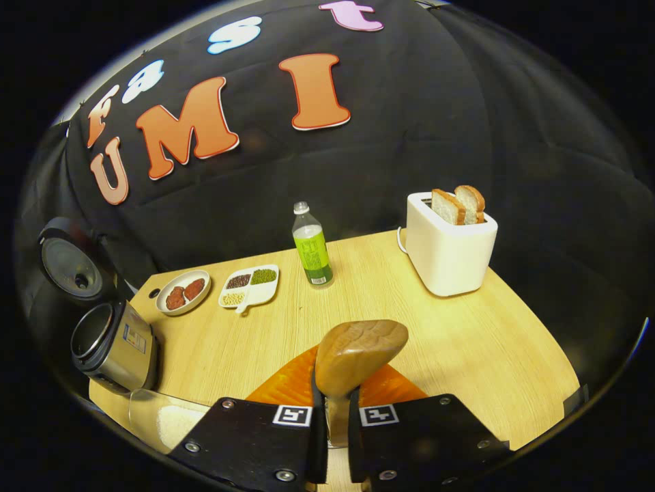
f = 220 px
- Determine the distance from point [254, 355] to the wooden spoon at [357, 355]. Answer in a sentence.
- Between point [254, 355] and the wooden spoon at [357, 355], the distance is 34.4 centimetres.
- Report the depth value at the wooden spoon at [357, 355]. Answer in a sentence.
- Seen from the camera, the wooden spoon at [357, 355] lies at a depth of 7.6 centimetres.
- Tell me how far into the scene point [273, 113] sits, measured from the camera. Answer in a sentence.
- The camera is separated from point [273, 113] by 49.7 centimetres.
- From where the camera stands, is point [254, 355] or point [477, 135] closer? Answer in a sentence.
- Of point [254, 355] and point [477, 135], the camera is closer to point [254, 355].
- How far from the camera would you say point [464, 144] is? Answer in a sentence.
- Point [464, 144] appears at a camera distance of 53.8 centimetres.
